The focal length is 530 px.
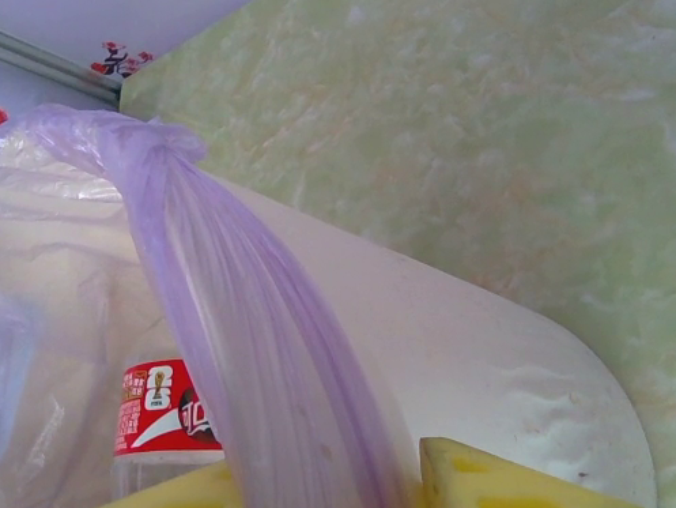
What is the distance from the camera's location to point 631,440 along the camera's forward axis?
27.5 cm

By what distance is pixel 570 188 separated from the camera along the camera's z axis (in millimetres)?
342

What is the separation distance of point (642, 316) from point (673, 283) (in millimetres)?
25

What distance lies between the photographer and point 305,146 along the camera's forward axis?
1.689ft

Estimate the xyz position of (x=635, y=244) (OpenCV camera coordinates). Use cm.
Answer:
(17.7, -0.6, 31.1)

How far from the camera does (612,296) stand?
0.314 metres

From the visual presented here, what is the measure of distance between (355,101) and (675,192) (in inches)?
10.74

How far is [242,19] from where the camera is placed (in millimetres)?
625

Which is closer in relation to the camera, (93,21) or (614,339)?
(614,339)

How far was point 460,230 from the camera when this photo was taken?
389 millimetres

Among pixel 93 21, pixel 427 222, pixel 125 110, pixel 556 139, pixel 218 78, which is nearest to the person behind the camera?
pixel 556 139

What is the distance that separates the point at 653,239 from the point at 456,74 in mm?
194

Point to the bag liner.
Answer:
(246, 342)

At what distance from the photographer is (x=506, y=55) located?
0.388 metres

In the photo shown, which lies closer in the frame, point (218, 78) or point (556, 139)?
point (556, 139)

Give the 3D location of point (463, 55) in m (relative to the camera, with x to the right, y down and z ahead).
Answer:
(0.098, -0.155, 0.413)

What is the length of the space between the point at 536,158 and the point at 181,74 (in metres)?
0.506

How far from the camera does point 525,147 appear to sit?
36.6 cm
